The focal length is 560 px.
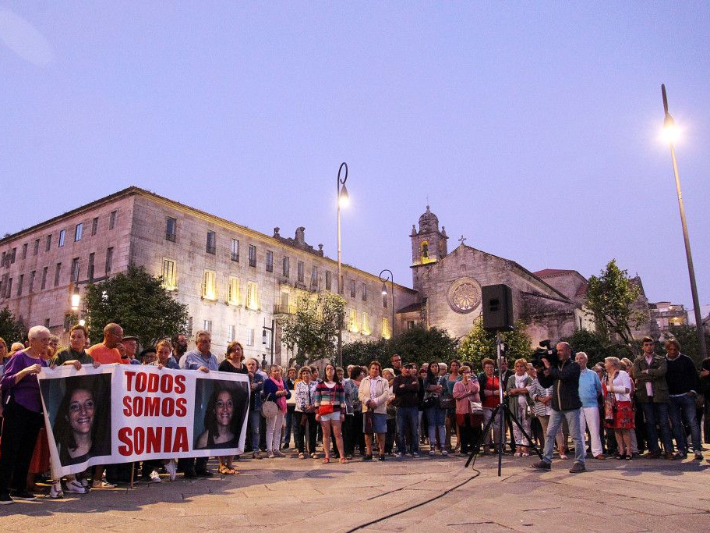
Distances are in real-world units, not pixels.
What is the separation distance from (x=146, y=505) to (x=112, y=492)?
132cm

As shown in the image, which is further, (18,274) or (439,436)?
(18,274)

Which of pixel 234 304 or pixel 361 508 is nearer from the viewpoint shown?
pixel 361 508

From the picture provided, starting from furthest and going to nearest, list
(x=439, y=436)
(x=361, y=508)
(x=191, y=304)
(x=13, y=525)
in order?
(x=191, y=304), (x=439, y=436), (x=361, y=508), (x=13, y=525)

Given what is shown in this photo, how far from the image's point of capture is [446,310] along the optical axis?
54.8 metres

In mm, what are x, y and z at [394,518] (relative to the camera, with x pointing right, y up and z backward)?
(368, -2373, -5299)

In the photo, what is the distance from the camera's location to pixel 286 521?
204 inches

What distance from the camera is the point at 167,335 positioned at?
38.3 m

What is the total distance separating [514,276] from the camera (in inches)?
2158

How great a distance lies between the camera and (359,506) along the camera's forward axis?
19.1 feet

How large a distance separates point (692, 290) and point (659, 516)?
42.4ft

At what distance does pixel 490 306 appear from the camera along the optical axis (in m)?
9.35

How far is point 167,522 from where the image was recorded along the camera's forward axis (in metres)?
5.05

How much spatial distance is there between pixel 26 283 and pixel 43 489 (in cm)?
4953

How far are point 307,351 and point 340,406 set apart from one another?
3169cm

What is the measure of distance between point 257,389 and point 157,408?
5.03 meters

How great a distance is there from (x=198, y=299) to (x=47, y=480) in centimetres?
3812

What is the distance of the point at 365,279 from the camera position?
2631 inches

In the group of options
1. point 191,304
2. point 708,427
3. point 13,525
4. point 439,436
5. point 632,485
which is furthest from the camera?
point 191,304

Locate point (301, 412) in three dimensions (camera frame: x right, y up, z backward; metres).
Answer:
(-1.30, -3.50, -13.33)

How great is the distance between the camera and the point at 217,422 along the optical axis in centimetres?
868

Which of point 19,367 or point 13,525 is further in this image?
point 19,367

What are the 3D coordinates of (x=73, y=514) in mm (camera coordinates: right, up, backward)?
(-2772, -2445, -5312)
